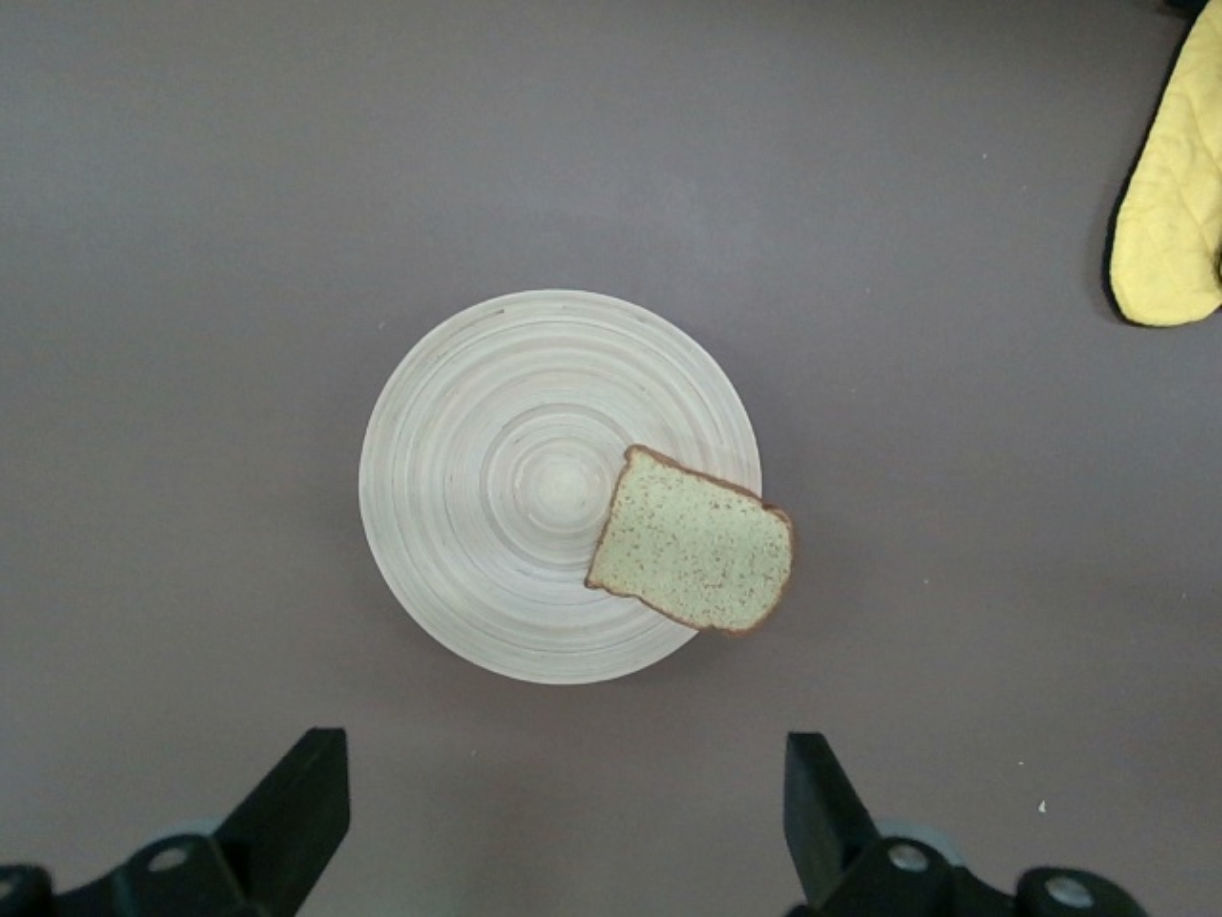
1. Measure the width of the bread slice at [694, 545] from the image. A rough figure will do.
14 cm
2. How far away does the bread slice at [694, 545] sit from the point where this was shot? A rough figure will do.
54 cm
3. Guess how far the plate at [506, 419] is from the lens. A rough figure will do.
57 cm
